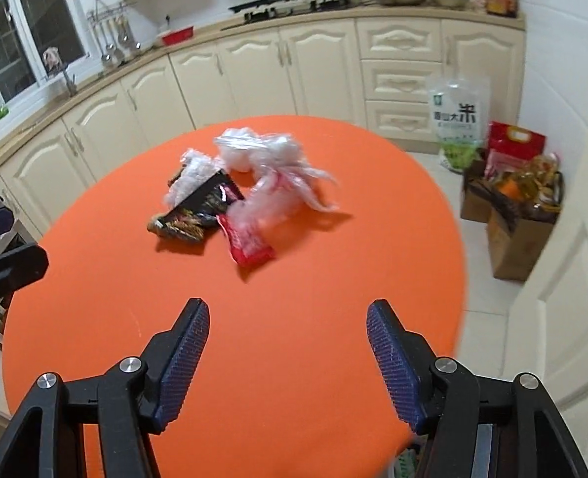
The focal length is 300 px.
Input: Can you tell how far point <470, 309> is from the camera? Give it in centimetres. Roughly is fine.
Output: 81
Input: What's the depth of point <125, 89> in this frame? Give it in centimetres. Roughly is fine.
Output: 126
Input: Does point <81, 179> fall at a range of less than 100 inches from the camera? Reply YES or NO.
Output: YES
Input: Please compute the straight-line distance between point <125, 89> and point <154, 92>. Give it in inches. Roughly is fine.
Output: 8
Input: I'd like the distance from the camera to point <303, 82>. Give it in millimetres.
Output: 1337
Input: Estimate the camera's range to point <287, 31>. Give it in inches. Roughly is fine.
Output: 46
